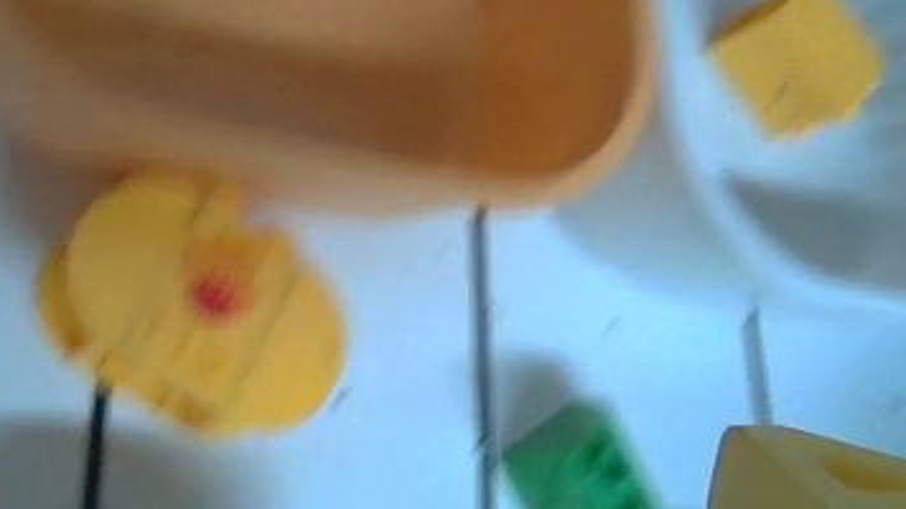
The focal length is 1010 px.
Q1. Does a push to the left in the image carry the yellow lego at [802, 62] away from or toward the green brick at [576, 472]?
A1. Toward.

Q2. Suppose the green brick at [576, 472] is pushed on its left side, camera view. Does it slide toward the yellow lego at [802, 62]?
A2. Yes.

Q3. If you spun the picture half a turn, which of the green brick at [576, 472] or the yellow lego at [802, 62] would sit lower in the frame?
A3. The yellow lego.

